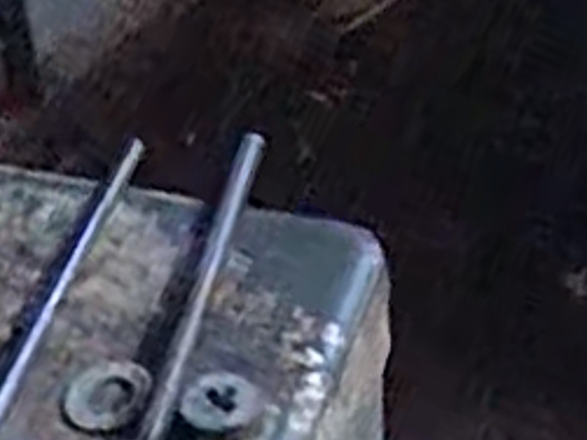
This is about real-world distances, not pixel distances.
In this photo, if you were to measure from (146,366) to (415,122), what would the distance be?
0.866m

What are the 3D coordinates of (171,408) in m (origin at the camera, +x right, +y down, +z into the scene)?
(-0.056, 0.088, 0.622)

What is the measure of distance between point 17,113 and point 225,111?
1.062 feet

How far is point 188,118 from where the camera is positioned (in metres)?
1.567

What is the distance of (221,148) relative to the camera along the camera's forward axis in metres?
1.587

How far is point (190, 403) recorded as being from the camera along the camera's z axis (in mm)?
638

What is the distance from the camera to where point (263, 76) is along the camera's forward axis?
1.636 meters

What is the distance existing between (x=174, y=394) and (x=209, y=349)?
44 millimetres

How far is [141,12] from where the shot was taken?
5.264 ft

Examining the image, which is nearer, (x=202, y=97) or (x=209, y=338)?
(x=209, y=338)

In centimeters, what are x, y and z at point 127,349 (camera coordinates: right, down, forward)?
(-8.4, 6.6, 68.2)

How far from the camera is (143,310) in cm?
69.7

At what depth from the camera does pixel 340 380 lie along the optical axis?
2.154 ft

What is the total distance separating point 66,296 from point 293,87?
93.7cm

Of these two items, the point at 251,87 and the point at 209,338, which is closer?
the point at 209,338

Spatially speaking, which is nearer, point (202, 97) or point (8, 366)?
point (8, 366)

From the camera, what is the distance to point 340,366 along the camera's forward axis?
0.658 meters

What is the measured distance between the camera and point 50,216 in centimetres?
76.2

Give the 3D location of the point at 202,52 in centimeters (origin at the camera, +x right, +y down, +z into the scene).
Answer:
(-11.2, -20.6, 164.0)

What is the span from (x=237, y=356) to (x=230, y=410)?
0.044 metres

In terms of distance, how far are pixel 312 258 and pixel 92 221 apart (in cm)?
12.9
